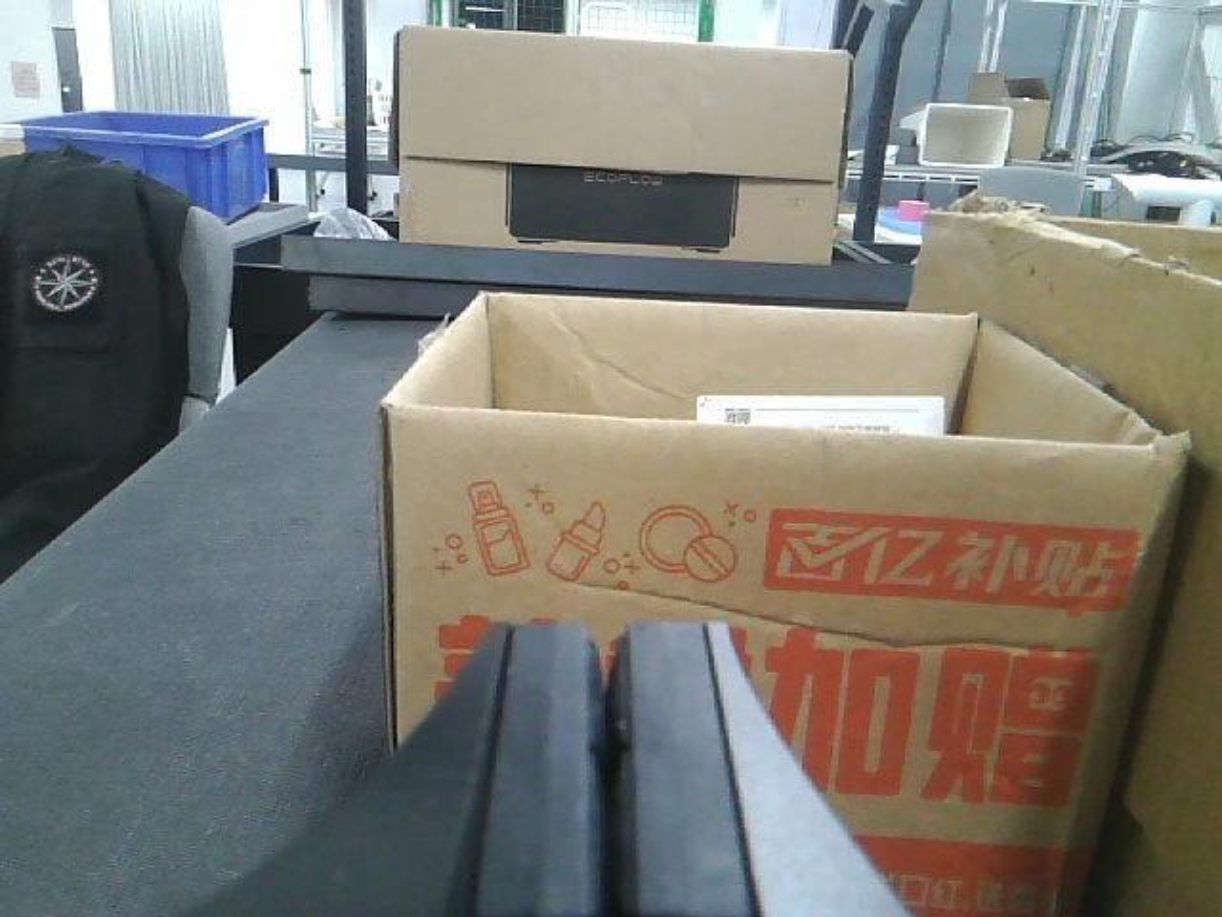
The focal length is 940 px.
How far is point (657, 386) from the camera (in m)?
0.400
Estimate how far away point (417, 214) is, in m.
1.022
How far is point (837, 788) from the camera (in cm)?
26.0
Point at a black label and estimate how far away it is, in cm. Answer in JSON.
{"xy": [623, 211], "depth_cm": 101.3}
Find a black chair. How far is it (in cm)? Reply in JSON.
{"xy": [86, 325], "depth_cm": 108.8}
